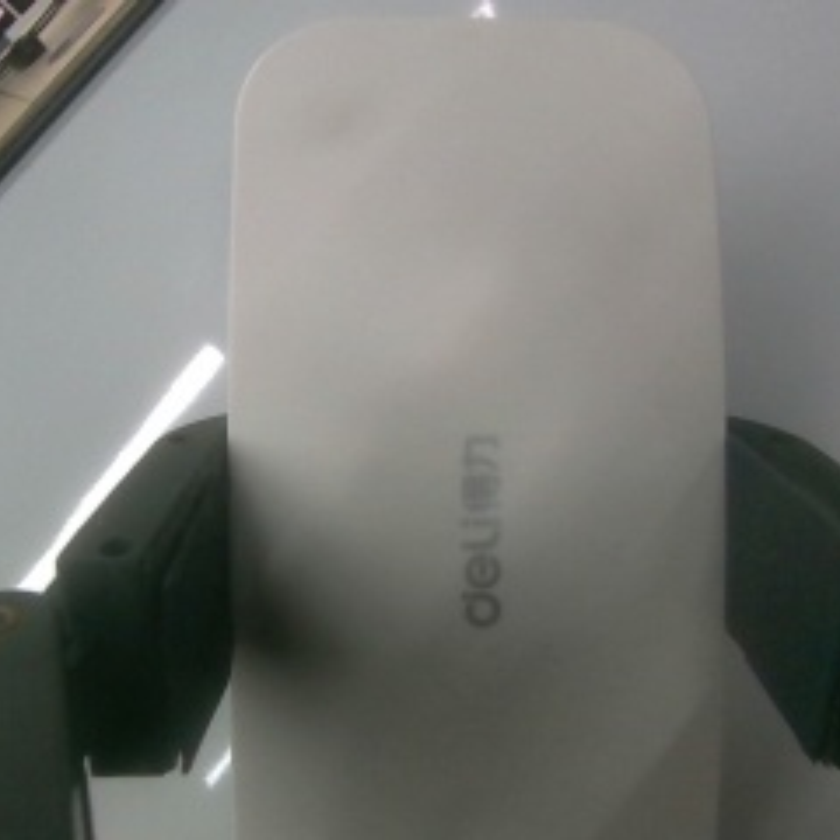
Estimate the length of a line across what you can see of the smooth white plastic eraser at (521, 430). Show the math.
Physical size: about 6.0 cm
Edges: (232, 430), (722, 430)
Size in the image = 722 - 232 = 490 px
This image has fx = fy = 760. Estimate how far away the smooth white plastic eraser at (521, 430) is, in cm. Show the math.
Depth = focal length * physical size / size in the image = 760 * 6.0 / 490 = 9.3 cm
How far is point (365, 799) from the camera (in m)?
0.091
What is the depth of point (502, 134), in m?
0.096
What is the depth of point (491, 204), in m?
0.095
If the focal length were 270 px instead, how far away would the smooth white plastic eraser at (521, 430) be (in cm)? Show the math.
Depth = focal length * physical size / size in the image = 270 * 6.0 / 490 = 3.3 cm
